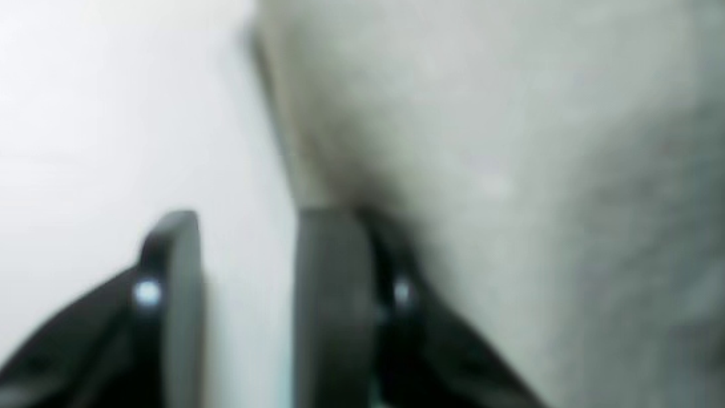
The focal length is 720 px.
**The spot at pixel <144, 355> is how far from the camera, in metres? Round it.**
0.08m

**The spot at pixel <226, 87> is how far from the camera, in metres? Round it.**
0.13m

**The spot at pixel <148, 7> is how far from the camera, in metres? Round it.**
0.13m

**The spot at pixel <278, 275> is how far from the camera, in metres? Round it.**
0.12m

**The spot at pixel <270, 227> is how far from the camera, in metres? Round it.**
0.12m

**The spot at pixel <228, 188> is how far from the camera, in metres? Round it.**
0.12m

